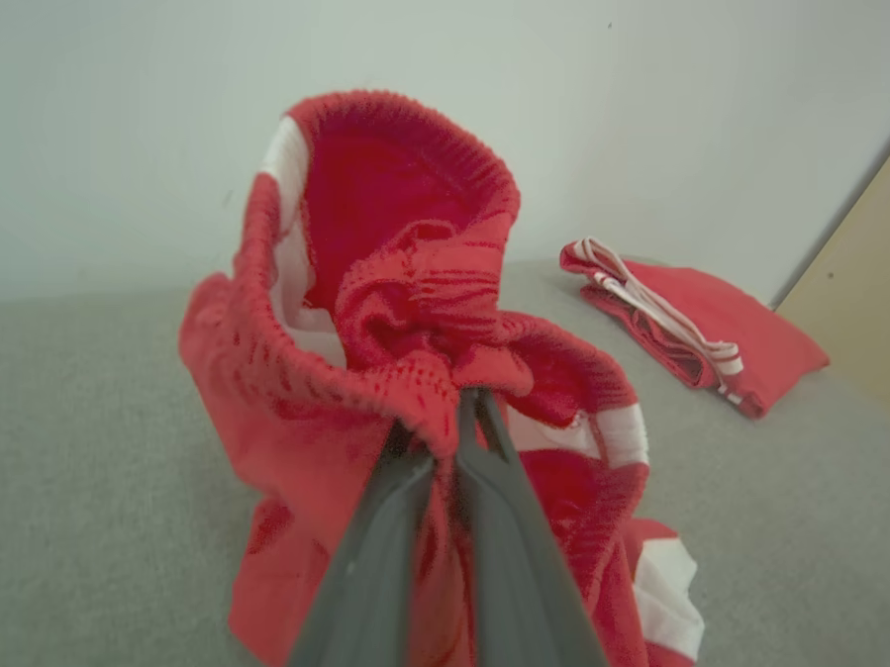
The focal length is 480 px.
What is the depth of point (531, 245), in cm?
64.4
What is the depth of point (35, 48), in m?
0.301
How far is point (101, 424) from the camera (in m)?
0.190
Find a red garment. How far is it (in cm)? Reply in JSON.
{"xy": [730, 347], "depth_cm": 32.1}
